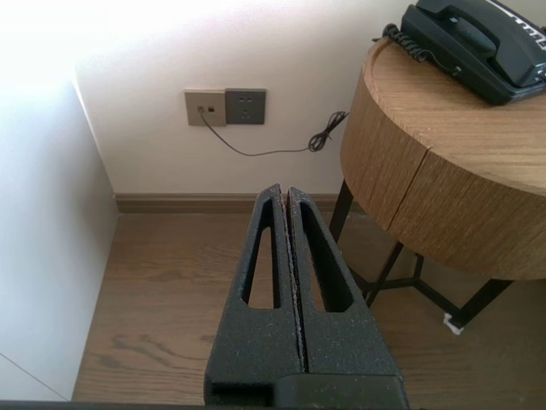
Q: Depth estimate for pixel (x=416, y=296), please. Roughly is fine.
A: 95 centimeters
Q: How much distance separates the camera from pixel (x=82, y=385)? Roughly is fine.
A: 77 centimeters
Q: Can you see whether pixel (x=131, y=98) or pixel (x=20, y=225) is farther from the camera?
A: pixel (x=131, y=98)
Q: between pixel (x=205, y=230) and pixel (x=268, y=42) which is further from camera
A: pixel (x=205, y=230)
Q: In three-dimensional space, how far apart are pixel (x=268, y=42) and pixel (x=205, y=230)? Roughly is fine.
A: 55 centimeters
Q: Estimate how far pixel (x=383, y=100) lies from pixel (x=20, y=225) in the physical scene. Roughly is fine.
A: 58 centimeters
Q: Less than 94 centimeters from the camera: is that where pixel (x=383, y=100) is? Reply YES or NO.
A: YES
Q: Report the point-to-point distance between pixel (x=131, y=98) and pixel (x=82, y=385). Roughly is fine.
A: 63 centimeters
